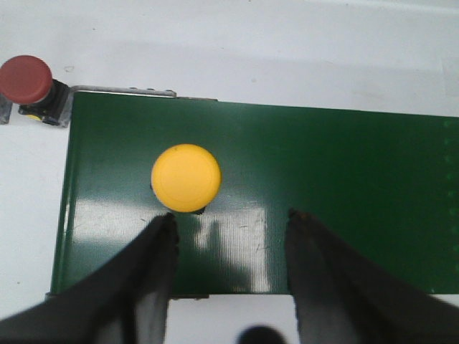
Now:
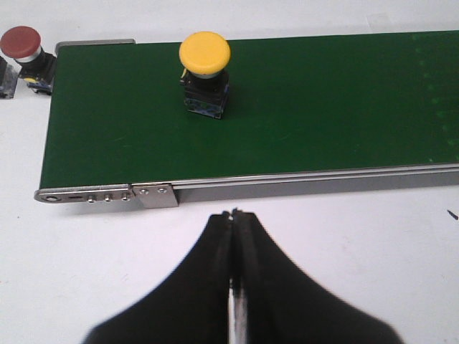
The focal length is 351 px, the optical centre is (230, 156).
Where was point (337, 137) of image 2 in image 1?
[406, 255]
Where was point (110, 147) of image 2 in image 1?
hidden
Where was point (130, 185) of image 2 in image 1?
hidden
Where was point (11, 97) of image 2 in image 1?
[6, 122]
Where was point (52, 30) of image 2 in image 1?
[59, 29]
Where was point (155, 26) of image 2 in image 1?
[191, 41]
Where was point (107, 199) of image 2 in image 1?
hidden
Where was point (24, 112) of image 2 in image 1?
[24, 145]
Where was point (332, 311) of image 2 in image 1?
on the gripper
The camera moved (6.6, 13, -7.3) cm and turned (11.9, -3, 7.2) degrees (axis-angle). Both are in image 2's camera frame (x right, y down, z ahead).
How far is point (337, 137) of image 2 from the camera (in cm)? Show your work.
In image 1: (406, 255)
Lens distortion: small
With the camera's turn undone = (406, 255) rotated by (-11.9, 3, -7.2) degrees = (462, 317)
Disparity in y = 317 - 137 = 180 px
Pixels from centre = 317 - 156 = 161 px
Depth = (focal length * move down - pixels from centre * move ahead) / disparity = (351 * 13 - 161 * (-7.3)) / 180 = (4563 - (-1175.3)) / 180 = 5738.3 / 180 = 31.9 cm
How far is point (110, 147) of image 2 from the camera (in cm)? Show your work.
In image 1: hidden, so can't triangulate
Depth ~ 31.2 cm
